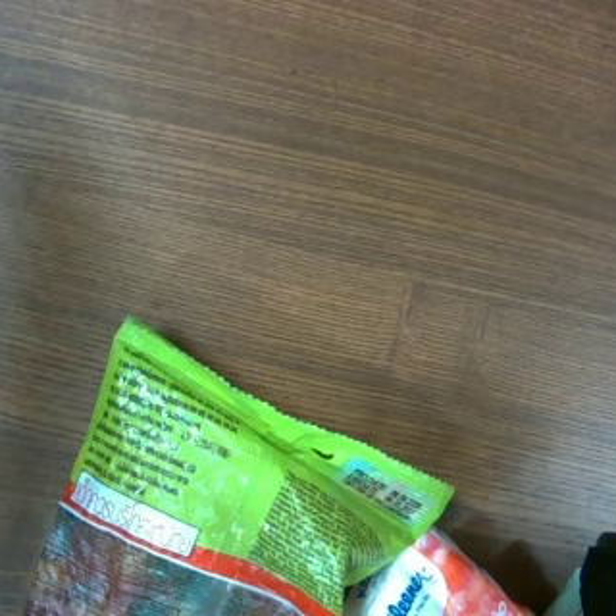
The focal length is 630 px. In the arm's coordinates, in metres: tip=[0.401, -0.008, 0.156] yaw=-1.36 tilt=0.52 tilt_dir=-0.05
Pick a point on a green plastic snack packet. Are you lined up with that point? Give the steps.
Green plastic snack packet: pixel (237, 511)
Where the gripper would land: (217, 458)
Error right in the image ≈ 0.008 m
Error up in the image ≈ -0.018 m
Image right, in the arm's axes = (cos(yaw), sin(yaw)) = (cos(-1.36), sin(-1.36)) = (0.209, -0.978)
Image up, in the arm's axes = (-sin(yaw), cos(yaw)) = (0.978, 0.209)
Move = error right * image right + error up * image up = 0.008 * (0.209, -0.978) + (-0.018) * (0.978, 0.209) = (-0.016, -0.012) m
New position = tip + move = (0.401, -0.008) + (-0.016, -0.012) = (0.385, -0.020) m
Length of the move = sqrt((-0.016)^2 + (-0.012)^2) = 0.02000 m
Lined up (within 0.02 m)? 0.02000 >= 0.02, so no
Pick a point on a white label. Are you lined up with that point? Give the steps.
White label: pixel (126, 513)
Where the gripper would land: (217, 458)
Error right in the image ≈ -0.031 m
Error up in the image ≈ -0.020 m
Image right, in the arm's axes = (cos(yaw), sin(yaw)) = (cos(-1.36), sin(-1.36)) = (0.209, -0.978)
Image up, in the arm's axes = (-sin(yaw), cos(yaw)) = (0.978, 0.209)
Move = error right * image right + error up * image up = -0.031 * (0.209, -0.978) + (-0.020) * (0.978, 0.209) = (-0.026, 0.026) m
New position = tip + move = (0.401, -0.008) + (-0.026, 0.026) = (0.375, 0.018) m
Length of the move = sqrt((-0.026)^2 + 0.026^2) = 0.037 m
Lined up (within 0.02 m)? 0.037 >= 0.02, so no
